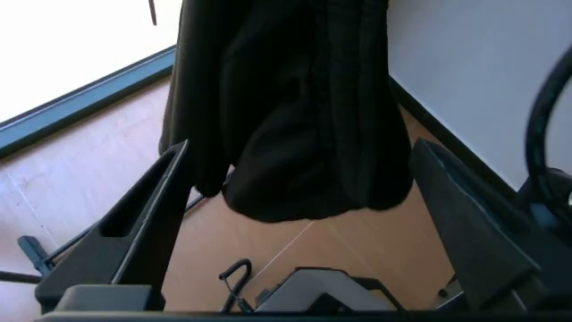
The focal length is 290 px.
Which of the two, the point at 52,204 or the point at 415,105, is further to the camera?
the point at 415,105

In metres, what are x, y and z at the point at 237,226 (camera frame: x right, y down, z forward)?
(-0.188, 0.271, 1.186)

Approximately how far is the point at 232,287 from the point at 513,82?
1.340m

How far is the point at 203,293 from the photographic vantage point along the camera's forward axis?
3.447 feet

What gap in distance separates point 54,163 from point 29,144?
0.406 ft

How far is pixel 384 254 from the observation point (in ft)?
4.179

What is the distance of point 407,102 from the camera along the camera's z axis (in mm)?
1511

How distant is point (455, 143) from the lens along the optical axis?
4.923ft

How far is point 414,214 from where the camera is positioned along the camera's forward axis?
1.389m

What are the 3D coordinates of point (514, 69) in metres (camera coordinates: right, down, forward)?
(0.877, -0.343, 1.104)

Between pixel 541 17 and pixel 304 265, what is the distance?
46.89 inches

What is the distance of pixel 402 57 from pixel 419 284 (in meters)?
1.015

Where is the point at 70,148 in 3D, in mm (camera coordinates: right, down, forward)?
(-851, -46, 1158)

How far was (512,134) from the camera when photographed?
4.206 ft

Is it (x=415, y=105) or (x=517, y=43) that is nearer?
(x=517, y=43)

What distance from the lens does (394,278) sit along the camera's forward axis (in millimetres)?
1237

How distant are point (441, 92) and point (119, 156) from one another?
4.748ft

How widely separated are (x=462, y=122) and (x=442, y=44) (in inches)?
15.98

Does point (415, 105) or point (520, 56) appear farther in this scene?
point (415, 105)

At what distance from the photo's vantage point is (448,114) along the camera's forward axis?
1414mm

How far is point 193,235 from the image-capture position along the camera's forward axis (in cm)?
113.3
